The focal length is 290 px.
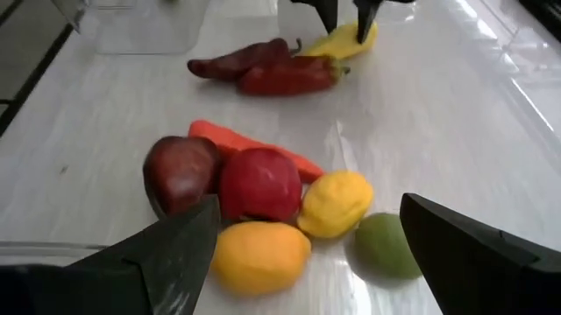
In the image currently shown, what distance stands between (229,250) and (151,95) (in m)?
0.250

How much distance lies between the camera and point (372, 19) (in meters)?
0.331

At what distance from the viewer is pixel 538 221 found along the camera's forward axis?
0.854ft

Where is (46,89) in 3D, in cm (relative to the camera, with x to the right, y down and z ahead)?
(-31.1, -9.1, 36.7)

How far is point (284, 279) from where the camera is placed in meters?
0.203

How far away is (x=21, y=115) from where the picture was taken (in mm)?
342

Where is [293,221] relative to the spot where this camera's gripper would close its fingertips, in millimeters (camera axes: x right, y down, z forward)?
(-5, 32, 125)

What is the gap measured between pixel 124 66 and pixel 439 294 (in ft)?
1.459

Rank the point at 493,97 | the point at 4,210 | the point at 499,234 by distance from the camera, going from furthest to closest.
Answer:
1. the point at 493,97
2. the point at 4,210
3. the point at 499,234

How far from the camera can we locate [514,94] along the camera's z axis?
35.7cm

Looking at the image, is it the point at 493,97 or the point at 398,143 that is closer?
the point at 398,143

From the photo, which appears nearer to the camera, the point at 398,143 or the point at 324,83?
the point at 398,143

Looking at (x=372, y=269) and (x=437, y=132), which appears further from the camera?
(x=437, y=132)

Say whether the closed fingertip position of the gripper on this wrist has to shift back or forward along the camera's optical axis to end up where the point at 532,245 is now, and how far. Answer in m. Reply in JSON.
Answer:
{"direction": "back", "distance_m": 0.042}

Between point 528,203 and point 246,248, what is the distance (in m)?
0.268

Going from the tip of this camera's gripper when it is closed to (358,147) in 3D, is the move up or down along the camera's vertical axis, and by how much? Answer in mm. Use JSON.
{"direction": "up", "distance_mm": 32}

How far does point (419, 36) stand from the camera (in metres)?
0.432

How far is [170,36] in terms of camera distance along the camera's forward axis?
41.4cm

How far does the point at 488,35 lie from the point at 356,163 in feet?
1.084

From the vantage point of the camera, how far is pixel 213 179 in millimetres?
228

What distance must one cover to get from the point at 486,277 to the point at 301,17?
47.6 cm

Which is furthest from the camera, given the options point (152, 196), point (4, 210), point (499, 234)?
point (4, 210)

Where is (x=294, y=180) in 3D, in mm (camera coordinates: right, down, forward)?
(6, 16, 222)

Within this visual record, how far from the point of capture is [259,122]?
13.14 inches

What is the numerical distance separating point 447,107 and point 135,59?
0.421m

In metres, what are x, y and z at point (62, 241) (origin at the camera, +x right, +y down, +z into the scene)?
(-0.200, 0.072, 0.253)

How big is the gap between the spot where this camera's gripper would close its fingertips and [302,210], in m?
0.121
